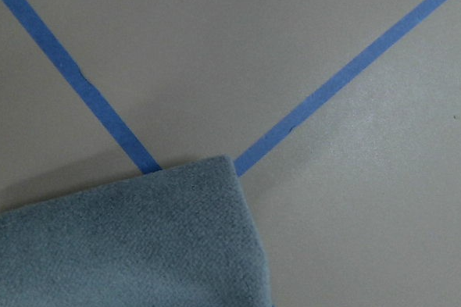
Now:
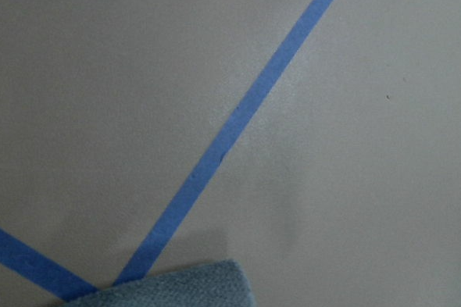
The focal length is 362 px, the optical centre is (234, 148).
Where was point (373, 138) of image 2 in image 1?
[430, 149]
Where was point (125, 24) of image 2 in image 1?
[243, 18]
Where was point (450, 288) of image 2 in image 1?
out of view
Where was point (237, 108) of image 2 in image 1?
[311, 95]
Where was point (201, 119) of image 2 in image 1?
[282, 97]
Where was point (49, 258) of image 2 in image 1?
[158, 164]
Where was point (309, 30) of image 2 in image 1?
[389, 46]
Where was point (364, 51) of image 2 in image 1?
[438, 73]
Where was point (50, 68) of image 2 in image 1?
[187, 39]
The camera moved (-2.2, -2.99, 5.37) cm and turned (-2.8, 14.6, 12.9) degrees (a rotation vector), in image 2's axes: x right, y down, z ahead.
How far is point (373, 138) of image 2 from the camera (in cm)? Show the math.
In image 1: (430, 149)
Lens distortion: small
With the camera's turn undone = (430, 149) rotated by (2.8, -14.6, -12.9) degrees = (318, 102)
Disparity in x = 318 - 373 = -55 px
Pixels from centre = 318 - 234 = 84 px
Depth = (focal length × move right - pixels from centre × move ahead) / disparity = (362 × (-2.2) - 84 × 5.37) / (-55) = (-796.4 - 451.08) / (-55) = -1247.48 / (-55) = 22.7 cm
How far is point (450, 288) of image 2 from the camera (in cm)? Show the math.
In image 1: out of view, so can't triangulate
Estimated depth ≈ 26.1 cm
